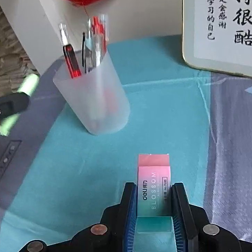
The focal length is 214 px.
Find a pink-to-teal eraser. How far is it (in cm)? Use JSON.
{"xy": [154, 185], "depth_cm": 12.0}
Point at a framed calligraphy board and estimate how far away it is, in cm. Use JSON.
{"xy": [245, 2], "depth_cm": 23.3}
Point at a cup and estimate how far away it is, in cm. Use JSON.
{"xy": [100, 102], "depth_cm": 24.5}
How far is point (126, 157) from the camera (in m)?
0.249
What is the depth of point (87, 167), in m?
0.253
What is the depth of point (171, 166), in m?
0.224
